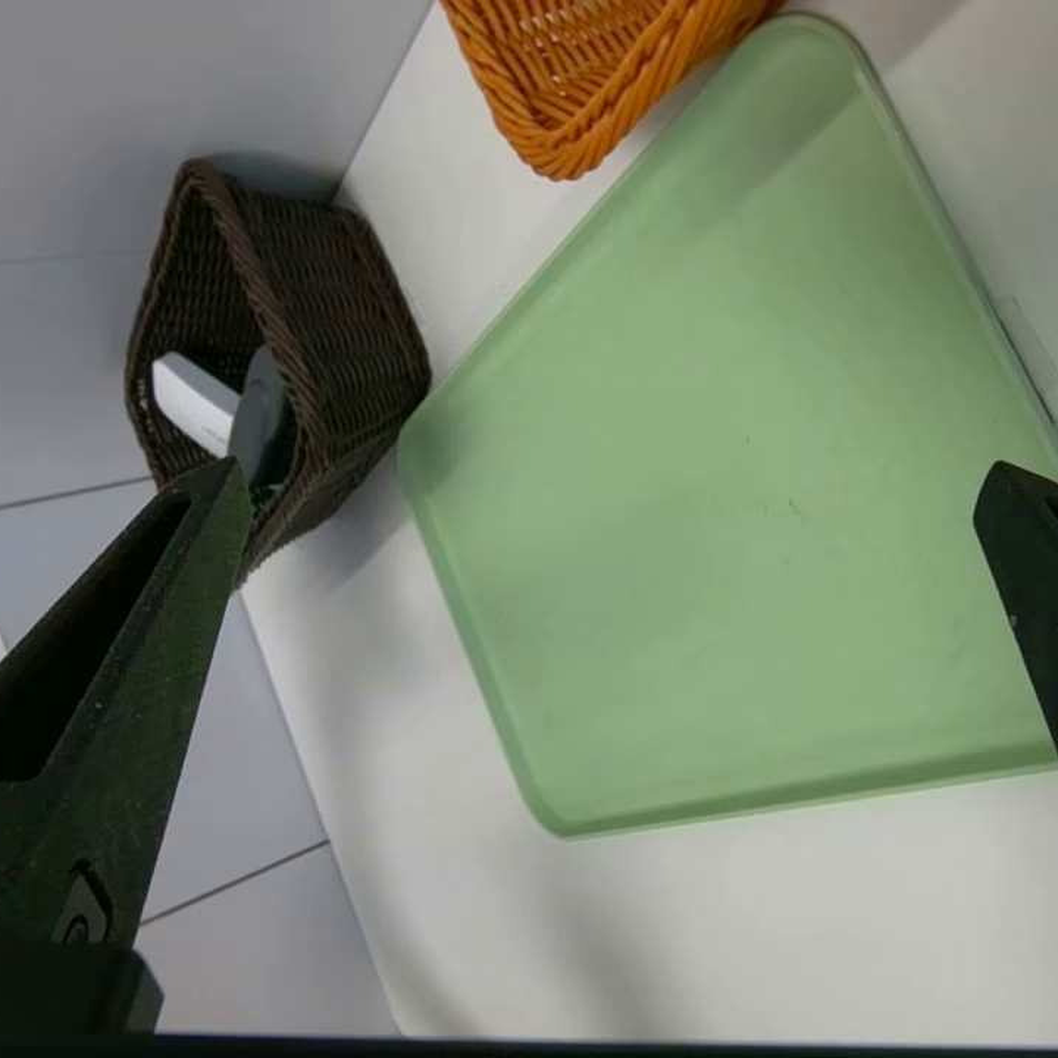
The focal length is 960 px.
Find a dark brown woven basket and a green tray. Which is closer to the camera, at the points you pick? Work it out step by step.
Dark brown woven basket: at (266, 276), depth ≈ 50.3 cm
Green tray: at (711, 435), depth ≈ 40.1 cm
Depths: 40.1 < 50.3
Closer: green tray
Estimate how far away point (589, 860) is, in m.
0.56
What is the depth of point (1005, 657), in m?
0.32
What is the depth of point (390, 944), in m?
0.86
